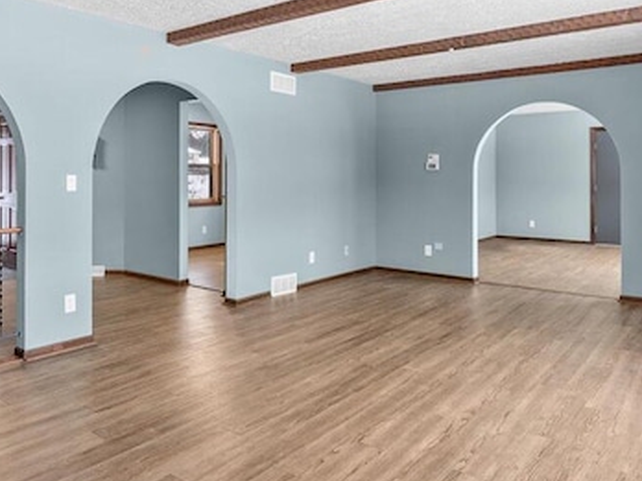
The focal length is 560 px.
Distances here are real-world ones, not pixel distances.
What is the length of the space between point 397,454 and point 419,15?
304 cm

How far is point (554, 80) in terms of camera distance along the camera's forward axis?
6.05 m

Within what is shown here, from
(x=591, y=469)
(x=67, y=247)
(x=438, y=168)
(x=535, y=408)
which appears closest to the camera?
(x=591, y=469)

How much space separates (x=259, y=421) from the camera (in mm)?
2969

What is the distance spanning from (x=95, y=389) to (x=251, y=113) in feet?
10.4

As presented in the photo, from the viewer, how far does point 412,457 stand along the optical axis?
263 cm

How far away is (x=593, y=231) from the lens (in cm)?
1035

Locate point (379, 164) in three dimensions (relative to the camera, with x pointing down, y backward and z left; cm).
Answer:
(-102, -750, -76)

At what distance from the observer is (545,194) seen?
35.4 feet

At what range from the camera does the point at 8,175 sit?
7708 millimetres

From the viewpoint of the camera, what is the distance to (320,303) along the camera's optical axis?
5.68 meters

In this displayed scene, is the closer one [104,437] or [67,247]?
[104,437]

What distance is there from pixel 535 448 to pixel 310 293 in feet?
11.7

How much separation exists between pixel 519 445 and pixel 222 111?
12.4 feet

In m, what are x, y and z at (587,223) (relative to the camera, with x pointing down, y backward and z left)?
(-0.33, -10.39, -4.78)

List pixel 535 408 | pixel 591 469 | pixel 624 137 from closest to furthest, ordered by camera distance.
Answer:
1. pixel 591 469
2. pixel 535 408
3. pixel 624 137

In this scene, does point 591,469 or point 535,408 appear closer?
point 591,469

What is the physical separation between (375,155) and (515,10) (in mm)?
3616

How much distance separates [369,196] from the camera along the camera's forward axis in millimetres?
7465

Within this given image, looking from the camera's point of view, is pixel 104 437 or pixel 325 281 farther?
pixel 325 281

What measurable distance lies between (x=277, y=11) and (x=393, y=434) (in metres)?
2.86

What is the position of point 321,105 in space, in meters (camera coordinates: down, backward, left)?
(-1.59, -6.50, 0.00)

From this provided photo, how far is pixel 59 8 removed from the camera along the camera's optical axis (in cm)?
380
